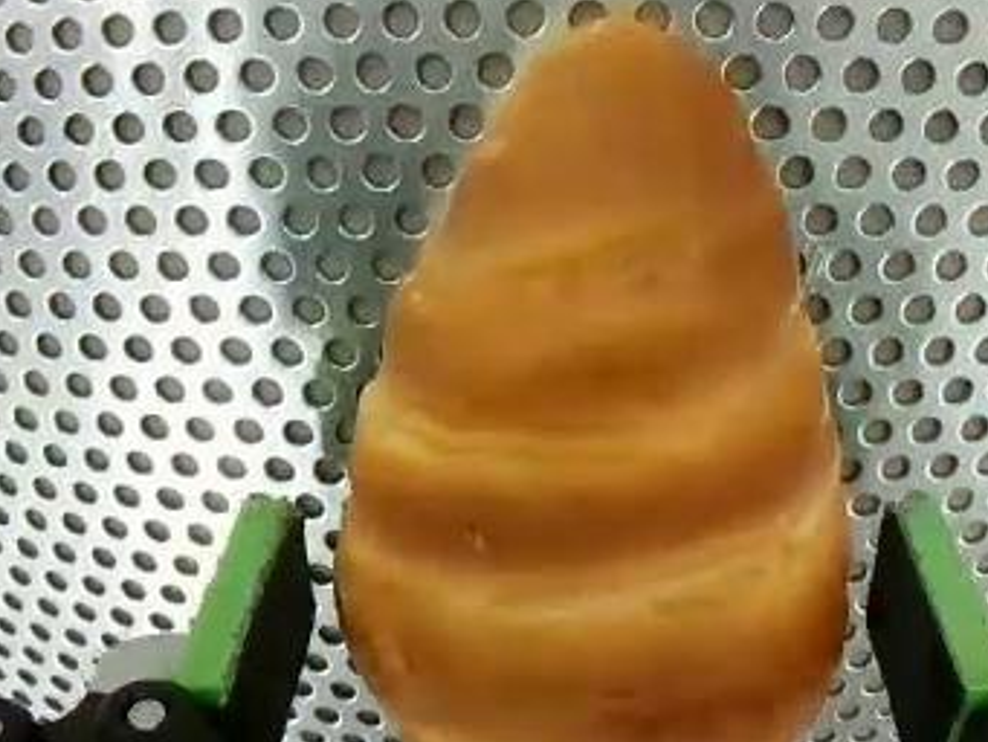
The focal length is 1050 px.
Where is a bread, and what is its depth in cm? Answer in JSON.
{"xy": [592, 552], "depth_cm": 11.2}
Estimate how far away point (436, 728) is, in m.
0.121
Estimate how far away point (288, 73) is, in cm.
13.7
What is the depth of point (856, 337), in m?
0.151
